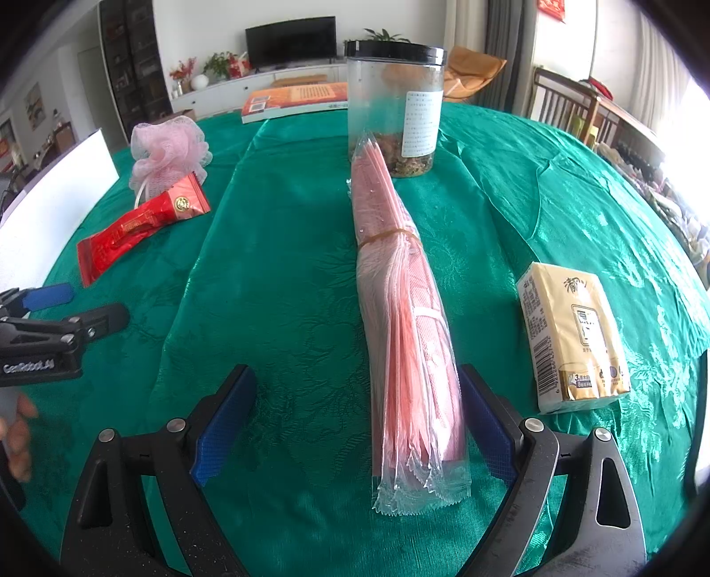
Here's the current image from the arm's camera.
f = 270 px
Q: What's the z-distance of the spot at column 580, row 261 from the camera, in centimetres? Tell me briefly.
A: The camera sees the spot at column 580, row 261 at a depth of 16.1 centimetres.
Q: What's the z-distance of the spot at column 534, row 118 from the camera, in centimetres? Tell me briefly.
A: The camera sees the spot at column 534, row 118 at a depth of 157.2 centimetres.
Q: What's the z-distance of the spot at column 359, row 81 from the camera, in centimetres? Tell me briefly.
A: The camera sees the spot at column 359, row 81 at a depth of 16.5 centimetres.
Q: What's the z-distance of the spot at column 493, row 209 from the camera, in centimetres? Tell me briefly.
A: The camera sees the spot at column 493, row 209 at a depth of 18.6 centimetres.
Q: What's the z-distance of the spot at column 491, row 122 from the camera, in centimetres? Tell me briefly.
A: The camera sees the spot at column 491, row 122 at a depth of 36.7 centimetres.
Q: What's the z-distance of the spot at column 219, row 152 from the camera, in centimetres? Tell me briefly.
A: The camera sees the spot at column 219, row 152 at a depth of 28.3 centimetres.
